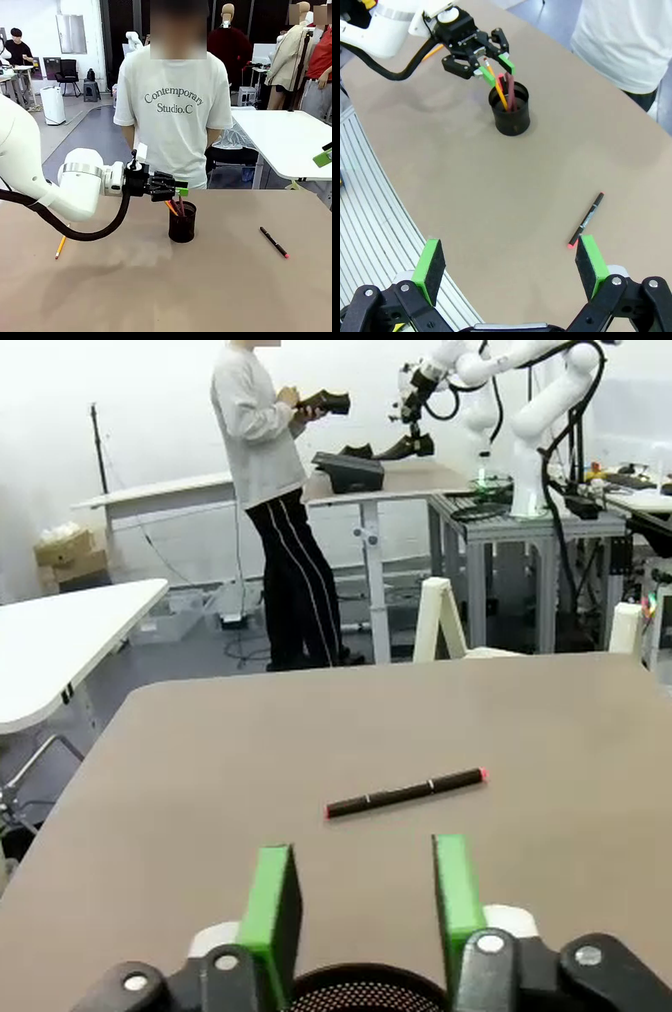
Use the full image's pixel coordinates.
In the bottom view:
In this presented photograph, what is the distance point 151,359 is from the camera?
339.6cm

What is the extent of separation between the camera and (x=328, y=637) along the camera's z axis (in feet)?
8.69

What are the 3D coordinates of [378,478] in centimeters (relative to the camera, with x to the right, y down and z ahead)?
(14.1, -68.0, 203.2)

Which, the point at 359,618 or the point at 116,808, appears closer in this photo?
the point at 116,808

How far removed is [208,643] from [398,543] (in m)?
1.43

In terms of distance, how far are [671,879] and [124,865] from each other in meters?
0.39

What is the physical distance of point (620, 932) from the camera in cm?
32.3

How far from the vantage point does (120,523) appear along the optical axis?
368.7 centimetres

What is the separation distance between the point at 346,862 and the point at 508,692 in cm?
29.1

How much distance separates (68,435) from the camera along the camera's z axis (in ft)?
11.80

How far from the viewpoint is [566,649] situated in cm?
237.1

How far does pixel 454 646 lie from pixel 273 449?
127.2cm

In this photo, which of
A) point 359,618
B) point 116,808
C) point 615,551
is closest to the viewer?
point 116,808

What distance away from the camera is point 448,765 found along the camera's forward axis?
1.682ft

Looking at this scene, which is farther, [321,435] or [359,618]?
[321,435]

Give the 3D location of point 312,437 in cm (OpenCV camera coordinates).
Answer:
(-15.4, -148.0, 362.0)

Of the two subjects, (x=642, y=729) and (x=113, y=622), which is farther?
(x=113, y=622)

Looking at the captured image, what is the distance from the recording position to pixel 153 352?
3.38 m

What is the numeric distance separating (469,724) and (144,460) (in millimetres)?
3688

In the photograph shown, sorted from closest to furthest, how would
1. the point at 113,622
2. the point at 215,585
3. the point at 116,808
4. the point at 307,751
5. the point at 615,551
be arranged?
1. the point at 116,808
2. the point at 307,751
3. the point at 113,622
4. the point at 615,551
5. the point at 215,585

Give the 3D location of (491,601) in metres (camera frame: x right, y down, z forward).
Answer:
(0.725, -0.353, 2.801)

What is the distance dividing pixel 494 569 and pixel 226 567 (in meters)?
1.76

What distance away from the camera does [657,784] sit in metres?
0.45
